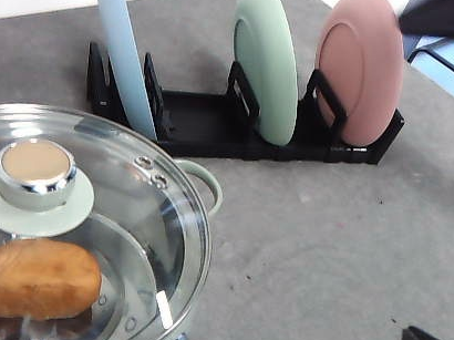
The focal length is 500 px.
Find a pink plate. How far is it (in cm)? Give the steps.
Pixel: (359, 51)
Endpoints: (340, 0), (386, 125)
Size in the image = √((386 − 340)² + (125 − 0)²) = 133 px
True size ≈ 17.1 cm
Depth = focal length × true size ÷ size in the image = 500 × 17.1 ÷ 133 = 64.3 cm
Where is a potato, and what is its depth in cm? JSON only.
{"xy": [42, 278], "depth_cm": 36.5}
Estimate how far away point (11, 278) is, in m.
0.362
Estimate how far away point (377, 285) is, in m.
0.582
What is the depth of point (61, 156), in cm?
31.5
